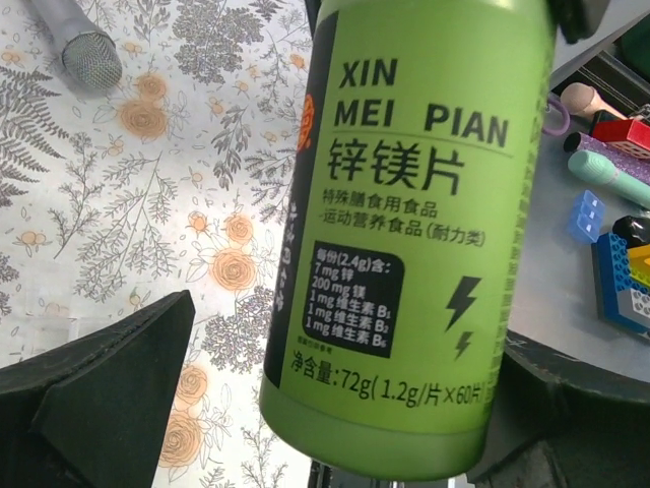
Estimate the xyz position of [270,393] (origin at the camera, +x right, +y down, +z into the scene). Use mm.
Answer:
(-10, 29, 83)

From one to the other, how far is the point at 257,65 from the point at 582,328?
1.726 feet

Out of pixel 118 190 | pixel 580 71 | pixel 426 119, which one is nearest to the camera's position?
pixel 426 119

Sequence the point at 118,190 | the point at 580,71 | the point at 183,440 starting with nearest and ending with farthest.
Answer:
the point at 183,440, the point at 118,190, the point at 580,71

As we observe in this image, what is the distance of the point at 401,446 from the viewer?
0.239ft

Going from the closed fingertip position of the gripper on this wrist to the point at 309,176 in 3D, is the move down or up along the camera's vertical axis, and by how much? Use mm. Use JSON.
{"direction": "up", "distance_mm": 33}

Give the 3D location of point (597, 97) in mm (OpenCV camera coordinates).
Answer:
(459, -247, 742)

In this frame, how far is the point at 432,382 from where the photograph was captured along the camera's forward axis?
0.240 feet

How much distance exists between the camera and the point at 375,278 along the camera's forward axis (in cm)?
7.2

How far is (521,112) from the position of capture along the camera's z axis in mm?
76

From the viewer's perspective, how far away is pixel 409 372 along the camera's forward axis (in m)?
0.072

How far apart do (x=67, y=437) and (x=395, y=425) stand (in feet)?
0.189

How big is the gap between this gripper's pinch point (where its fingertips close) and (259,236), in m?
0.281

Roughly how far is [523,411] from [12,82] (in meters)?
0.464

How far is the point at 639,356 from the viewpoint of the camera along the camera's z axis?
23.61 inches

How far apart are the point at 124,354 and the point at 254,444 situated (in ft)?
0.933

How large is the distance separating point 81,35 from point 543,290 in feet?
1.914

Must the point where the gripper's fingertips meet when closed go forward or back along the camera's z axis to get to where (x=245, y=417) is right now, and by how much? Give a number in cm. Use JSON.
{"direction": "forward", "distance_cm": 20.3}

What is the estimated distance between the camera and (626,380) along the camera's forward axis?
3.13 inches

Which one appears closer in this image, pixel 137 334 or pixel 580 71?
pixel 137 334

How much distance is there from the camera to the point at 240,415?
35.2 cm

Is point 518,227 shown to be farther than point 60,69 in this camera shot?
No

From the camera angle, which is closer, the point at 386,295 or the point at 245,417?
the point at 386,295

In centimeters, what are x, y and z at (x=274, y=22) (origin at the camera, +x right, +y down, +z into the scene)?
(-6.3, -27.9, 55.1)

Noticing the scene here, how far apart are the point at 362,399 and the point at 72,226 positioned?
13.93 inches

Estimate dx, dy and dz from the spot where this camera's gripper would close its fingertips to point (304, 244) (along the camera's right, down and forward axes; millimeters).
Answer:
(2, -20, -69)

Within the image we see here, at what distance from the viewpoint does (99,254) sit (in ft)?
1.157
